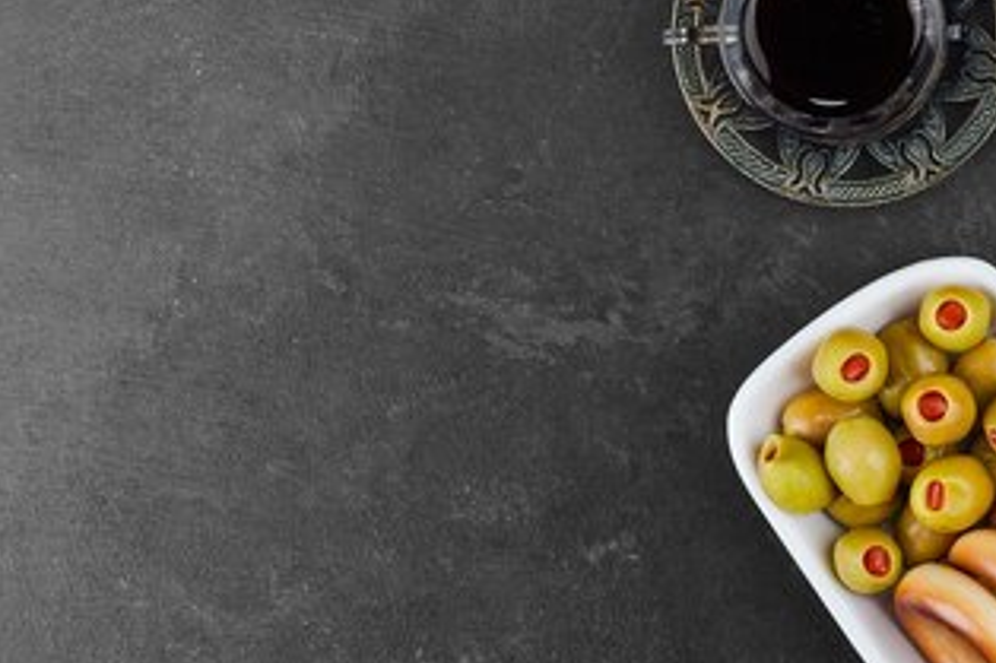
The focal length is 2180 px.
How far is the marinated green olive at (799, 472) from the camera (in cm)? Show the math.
Edge pixels: (794, 434), (794, 514)
Physical size ~ 2.3 cm
Size in the image = 514 - 434 = 80 px
Depth = focal length * physical size / size in the image = 2180 * 2.3 / 80 = 62.7 cm
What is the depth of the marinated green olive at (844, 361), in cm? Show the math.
Edge pixels: (809, 365), (888, 365)
Physical size ~ 2.3 cm
Size in the image = 888 - 809 = 79 px
Depth = focal length * physical size / size in the image = 2180 * 2.3 / 79 = 63.5 cm
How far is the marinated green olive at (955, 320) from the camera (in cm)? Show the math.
Edge pixels: (917, 320), (993, 320)
Physical size ~ 2.2 cm
Size in the image = 993 - 917 = 76 px
Depth = focal length * physical size / size in the image = 2180 * 2.2 / 76 = 63.1 cm
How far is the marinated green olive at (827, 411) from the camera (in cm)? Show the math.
Edge pixels: (797, 393), (876, 414)
Physical size ~ 2.4 cm
Size in the image = sqrt((876 - 797)**2 + (414 - 393)**2) = 82 px
Depth = focal length * physical size / size in the image = 2180 * 2.4 / 82 = 63.8 cm
